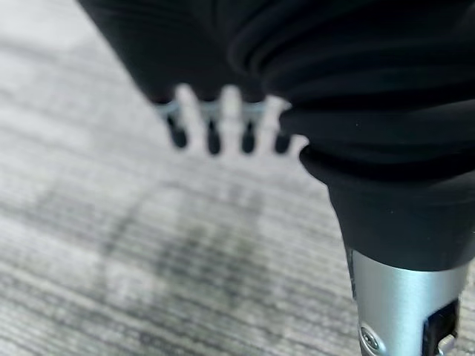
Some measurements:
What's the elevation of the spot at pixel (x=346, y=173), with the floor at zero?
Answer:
7.2 inches.
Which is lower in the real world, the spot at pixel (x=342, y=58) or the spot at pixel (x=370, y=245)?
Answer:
The spot at pixel (x=370, y=245).
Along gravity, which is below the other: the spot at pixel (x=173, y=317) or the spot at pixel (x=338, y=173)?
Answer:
The spot at pixel (x=173, y=317).
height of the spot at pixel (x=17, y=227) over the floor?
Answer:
0.0 inches.
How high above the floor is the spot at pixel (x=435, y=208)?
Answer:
7.3 inches.
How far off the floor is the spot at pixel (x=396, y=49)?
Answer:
8.3 inches.
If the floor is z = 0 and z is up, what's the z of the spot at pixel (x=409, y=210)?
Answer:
7.2 inches.
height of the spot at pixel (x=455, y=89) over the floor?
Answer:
8.1 inches.
